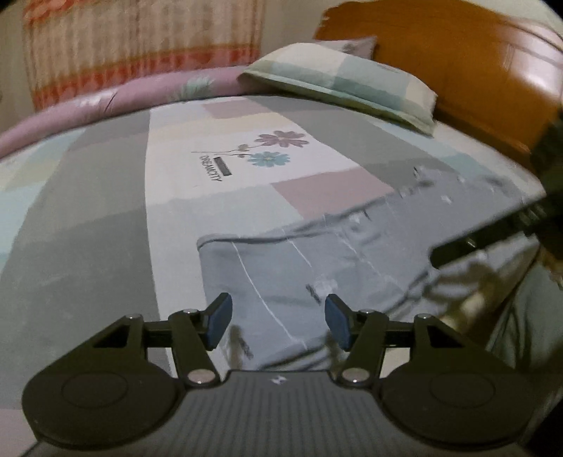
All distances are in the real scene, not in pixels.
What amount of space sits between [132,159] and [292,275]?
39.5 centimetres

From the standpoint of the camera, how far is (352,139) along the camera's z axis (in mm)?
537

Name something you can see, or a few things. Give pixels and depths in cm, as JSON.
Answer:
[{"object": "patchwork bedsheet", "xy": [105, 210], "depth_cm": 29.8}, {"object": "garment", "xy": [281, 266], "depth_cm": 23.7}, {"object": "wooden headboard", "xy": [457, 70], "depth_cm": 73.3}, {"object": "printed flower motif", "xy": [270, 159], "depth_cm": 43.4}, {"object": "checked pillow", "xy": [345, 81], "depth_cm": 73.3}]

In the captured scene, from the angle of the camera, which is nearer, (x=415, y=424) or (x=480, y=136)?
(x=415, y=424)

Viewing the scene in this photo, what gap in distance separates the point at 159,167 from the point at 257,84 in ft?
2.253

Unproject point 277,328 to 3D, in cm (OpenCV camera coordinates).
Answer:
(-0.1, 6.8, 19.1)

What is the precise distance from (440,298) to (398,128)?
0.629 metres

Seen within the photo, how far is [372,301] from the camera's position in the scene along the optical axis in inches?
8.38

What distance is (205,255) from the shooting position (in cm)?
24.3

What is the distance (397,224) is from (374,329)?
0.783 ft

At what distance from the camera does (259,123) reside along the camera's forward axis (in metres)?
0.594

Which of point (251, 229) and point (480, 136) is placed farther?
point (480, 136)

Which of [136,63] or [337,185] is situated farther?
[136,63]

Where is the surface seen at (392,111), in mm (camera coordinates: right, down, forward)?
(348, -388, 684)

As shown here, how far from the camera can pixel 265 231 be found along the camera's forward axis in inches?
11.06

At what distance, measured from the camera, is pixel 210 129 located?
1.810ft

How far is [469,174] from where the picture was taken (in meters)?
0.467

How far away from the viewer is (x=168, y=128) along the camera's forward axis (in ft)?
1.850
